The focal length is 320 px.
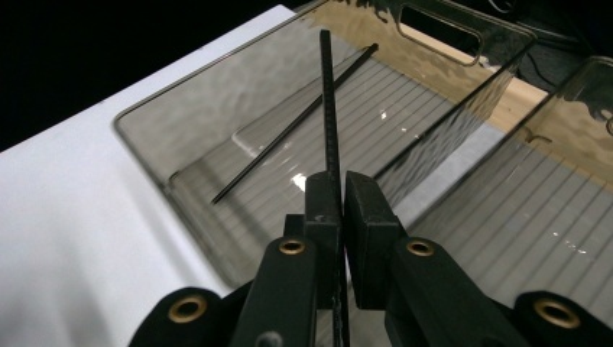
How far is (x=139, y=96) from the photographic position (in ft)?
1.108

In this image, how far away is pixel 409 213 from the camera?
0.232m

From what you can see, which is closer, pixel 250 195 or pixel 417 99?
pixel 250 195

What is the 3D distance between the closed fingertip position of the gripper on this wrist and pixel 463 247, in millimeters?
148

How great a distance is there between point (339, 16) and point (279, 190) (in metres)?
0.174

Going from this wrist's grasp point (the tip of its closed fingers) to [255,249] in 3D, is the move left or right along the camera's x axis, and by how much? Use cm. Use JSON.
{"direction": "left", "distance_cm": 4.6}

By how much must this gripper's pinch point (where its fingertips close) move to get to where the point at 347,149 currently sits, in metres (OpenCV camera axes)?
(0.027, -0.027, 0.157)

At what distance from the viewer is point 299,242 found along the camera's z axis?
0.070m

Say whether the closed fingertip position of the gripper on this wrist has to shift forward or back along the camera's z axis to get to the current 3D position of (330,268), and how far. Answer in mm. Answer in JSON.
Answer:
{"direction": "back", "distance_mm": 36}

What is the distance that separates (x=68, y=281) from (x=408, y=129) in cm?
29.4

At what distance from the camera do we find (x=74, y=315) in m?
0.216

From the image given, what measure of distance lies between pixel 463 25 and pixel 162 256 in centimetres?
29.8

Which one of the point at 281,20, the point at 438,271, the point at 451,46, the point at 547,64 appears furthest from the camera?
the point at 547,64

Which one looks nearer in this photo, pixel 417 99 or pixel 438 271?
pixel 438 271

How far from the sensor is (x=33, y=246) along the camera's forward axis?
0.249m

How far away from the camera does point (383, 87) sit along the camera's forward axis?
0.308m

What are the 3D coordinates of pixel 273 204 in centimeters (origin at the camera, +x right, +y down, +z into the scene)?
(-2.5, 2.4, 24.7)

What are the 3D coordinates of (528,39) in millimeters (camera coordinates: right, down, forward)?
(159, -96, 222)

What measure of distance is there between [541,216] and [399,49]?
0.196 m

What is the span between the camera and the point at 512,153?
9.91 inches

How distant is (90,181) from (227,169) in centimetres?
12.6

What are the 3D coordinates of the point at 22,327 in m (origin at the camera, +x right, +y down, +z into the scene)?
(-0.195, 0.106, 0.215)

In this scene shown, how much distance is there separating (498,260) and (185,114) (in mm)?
248

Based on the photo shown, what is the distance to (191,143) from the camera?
266mm

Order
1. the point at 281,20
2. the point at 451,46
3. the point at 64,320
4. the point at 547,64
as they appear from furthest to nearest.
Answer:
the point at 547,64 → the point at 281,20 → the point at 451,46 → the point at 64,320

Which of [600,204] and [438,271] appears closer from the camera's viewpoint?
[438,271]

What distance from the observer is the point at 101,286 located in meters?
0.225
